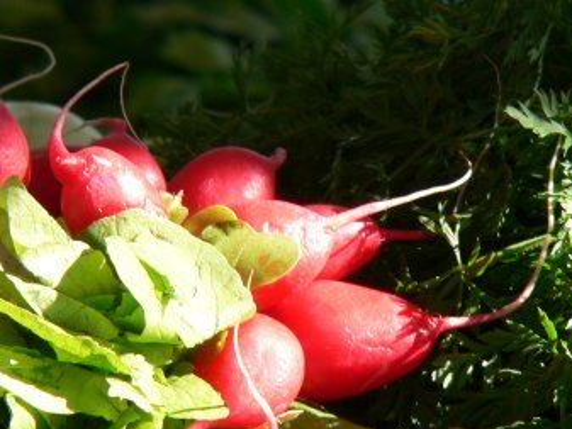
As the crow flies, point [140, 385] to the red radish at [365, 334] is 2.5 inches.
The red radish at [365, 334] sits 18.8 inches from the camera.
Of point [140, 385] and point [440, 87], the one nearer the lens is point [140, 385].
